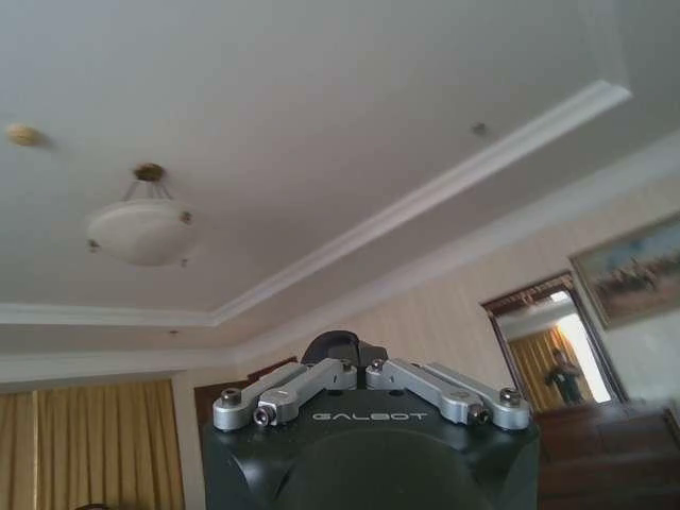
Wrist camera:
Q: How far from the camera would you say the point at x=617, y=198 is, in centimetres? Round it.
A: roughly 277 cm
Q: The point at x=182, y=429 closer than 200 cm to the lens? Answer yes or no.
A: no
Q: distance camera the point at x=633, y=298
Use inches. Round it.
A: roughly 105 in
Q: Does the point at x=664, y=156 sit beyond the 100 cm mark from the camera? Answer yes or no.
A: yes
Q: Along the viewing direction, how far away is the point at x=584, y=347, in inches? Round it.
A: roughly 111 in
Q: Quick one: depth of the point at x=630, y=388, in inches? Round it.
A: roughly 105 in
